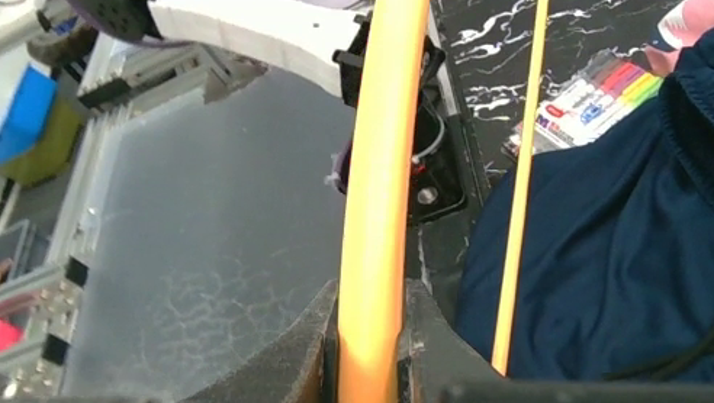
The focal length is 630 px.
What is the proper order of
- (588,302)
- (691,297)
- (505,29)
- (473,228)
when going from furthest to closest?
(505,29)
(473,228)
(588,302)
(691,297)

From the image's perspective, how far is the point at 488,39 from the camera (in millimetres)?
709

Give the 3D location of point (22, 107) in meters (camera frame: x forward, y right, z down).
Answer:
(2.548, -1.293, -0.362)

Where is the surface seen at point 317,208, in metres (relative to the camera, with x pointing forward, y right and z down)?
(0.679, -0.041, 0.007)

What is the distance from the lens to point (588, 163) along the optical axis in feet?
1.64

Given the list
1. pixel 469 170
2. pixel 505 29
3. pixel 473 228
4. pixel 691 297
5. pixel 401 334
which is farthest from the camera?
pixel 505 29

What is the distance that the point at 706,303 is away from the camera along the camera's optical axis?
0.37m

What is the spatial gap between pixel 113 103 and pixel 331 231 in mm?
587

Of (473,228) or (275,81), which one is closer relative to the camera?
(473,228)

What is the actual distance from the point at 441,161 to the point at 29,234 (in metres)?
1.99

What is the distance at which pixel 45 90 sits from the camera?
8.699 feet

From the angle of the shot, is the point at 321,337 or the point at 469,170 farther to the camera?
the point at 469,170

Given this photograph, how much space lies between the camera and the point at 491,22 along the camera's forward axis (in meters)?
0.73

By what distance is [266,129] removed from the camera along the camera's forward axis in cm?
81.4

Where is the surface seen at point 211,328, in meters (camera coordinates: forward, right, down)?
(0.649, -0.147, 0.129)

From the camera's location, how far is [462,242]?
1.843 feet

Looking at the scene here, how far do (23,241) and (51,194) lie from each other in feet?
1.41

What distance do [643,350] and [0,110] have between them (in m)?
2.86

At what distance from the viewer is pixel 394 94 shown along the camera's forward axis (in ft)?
0.38

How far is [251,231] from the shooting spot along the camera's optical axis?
708 mm

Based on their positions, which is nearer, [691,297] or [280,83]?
[691,297]

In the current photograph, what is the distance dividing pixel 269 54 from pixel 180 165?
1.045ft

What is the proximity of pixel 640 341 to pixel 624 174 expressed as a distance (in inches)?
5.30
